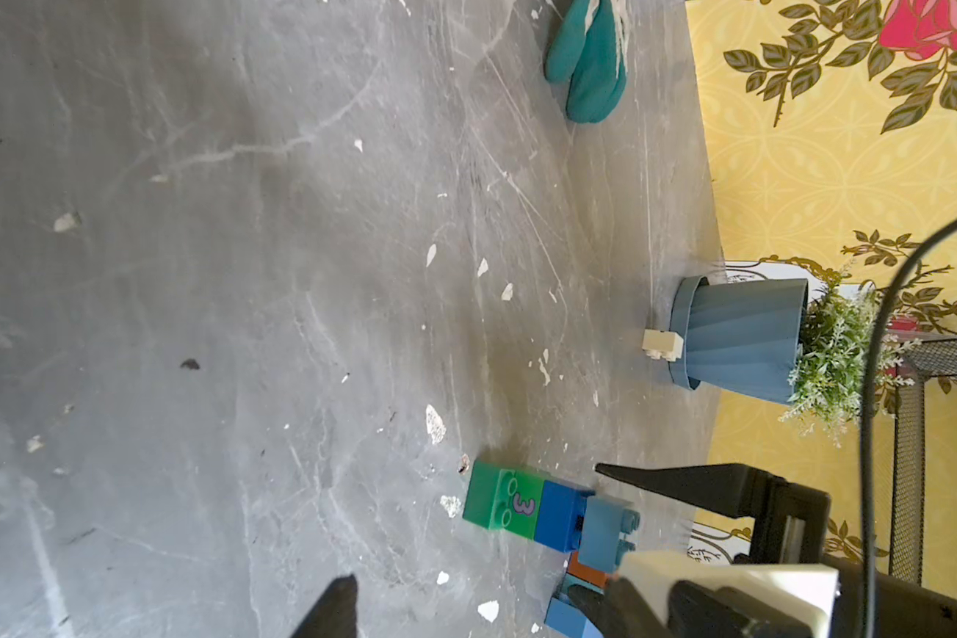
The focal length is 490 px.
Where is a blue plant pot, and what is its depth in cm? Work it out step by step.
Position in the image: (736, 324)
Edge pixels: (726, 388), (743, 282)
Size in pixels = √((743 − 726)² + (388 − 282)²) = 107 px
Physical size ≈ 11.6 cm
Depth = focal length × physical size / size in pixels = 490 × 11.6 / 107 = 53.1 cm
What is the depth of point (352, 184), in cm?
19.9
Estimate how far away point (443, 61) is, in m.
0.234
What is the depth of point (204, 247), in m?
0.156
